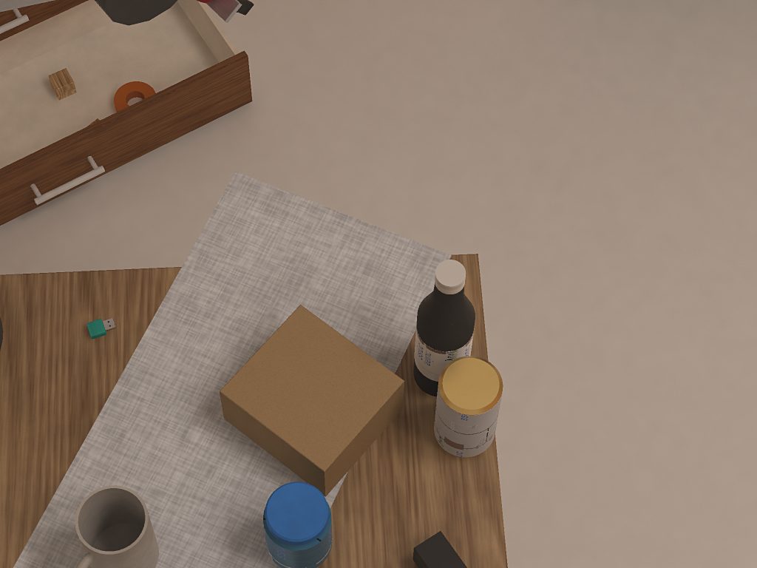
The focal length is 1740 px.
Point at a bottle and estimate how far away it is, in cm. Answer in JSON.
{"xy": [443, 326], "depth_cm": 176.7}
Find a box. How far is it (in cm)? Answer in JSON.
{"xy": [313, 399], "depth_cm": 181.9}
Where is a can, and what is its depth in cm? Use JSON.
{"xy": [467, 406], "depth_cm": 176.5}
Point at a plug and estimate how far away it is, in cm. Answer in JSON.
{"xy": [100, 328], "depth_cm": 192.7}
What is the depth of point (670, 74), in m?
2.99
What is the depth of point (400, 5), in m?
3.05
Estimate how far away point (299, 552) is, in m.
1.75
